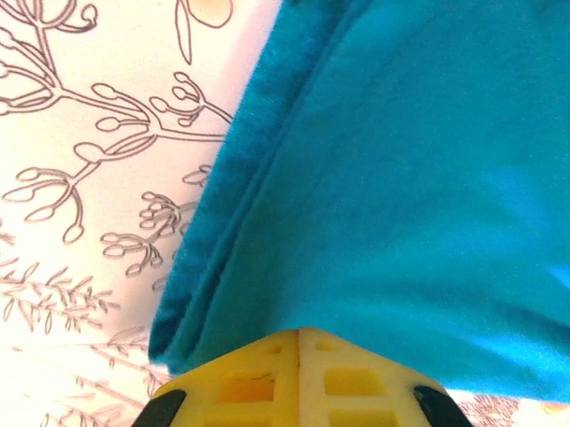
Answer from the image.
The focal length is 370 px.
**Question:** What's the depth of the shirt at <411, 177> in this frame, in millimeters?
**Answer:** About 106 mm.

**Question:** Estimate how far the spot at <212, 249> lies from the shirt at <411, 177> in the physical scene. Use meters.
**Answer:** About 0.060 m.

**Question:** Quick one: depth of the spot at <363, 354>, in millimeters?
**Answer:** About 75 mm.

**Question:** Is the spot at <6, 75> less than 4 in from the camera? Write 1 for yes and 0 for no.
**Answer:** 1

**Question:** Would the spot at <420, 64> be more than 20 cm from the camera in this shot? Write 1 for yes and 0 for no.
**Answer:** 0

